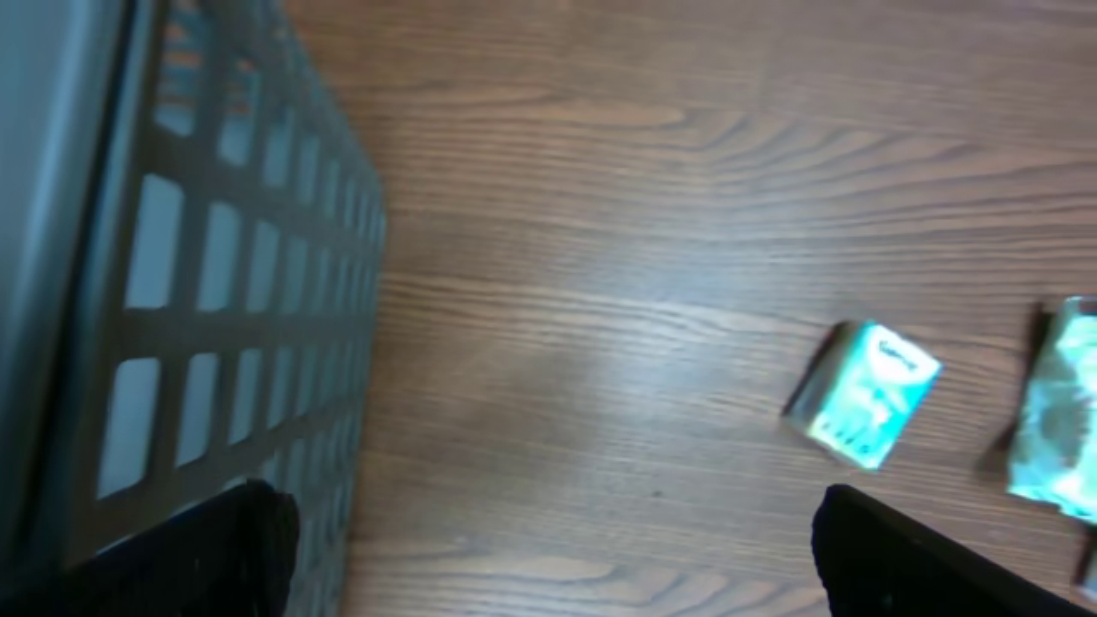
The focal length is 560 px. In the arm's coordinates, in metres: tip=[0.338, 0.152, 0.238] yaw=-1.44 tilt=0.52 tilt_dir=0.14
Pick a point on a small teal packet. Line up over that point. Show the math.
Small teal packet: pixel (866, 395)
Where the gripper would land: (551, 389)
Offset right in the picture ≈ 0.177 m
Offset up in the picture ≈ 0.001 m
Picture right, in the arm's axes = (cos(yaw), sin(yaw)) = (cos(-1.44), sin(-1.44)) = (0.130, -0.991)
Picture up, in the arm's axes = (-sin(yaw), cos(yaw)) = (0.991, 0.130)
Move = offset right * picture right + offset up * picture up = 0.177 * (0.130, -0.991) + 0.001 * (0.991, 0.130) = (0.024, -0.175) m
New position = tip + move = (0.338, 0.152) + (0.024, -0.175) = (0.362, -0.023) m
Distance to move = sqrt(0.024^2 + (-0.175)^2) = 0.177 m
Lined up before moving (within 0.02 m)? 0.177 >= 0.02, so no
